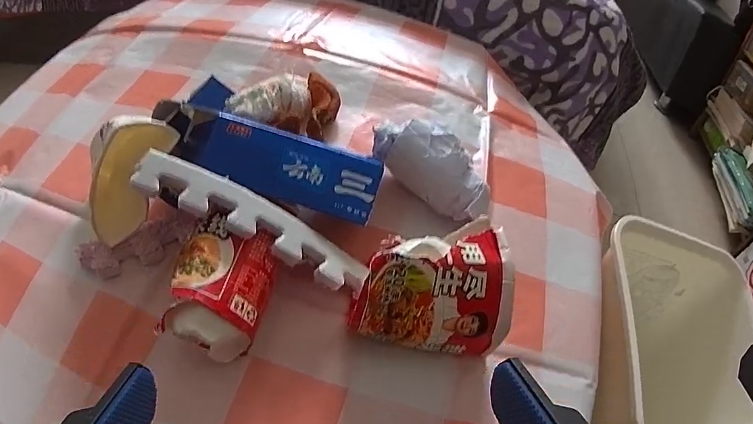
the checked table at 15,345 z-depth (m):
0.198
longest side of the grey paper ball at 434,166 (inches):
3.3
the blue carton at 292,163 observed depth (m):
0.210
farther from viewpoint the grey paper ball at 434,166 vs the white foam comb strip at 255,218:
grey paper ball
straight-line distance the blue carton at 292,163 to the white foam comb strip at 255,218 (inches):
1.6
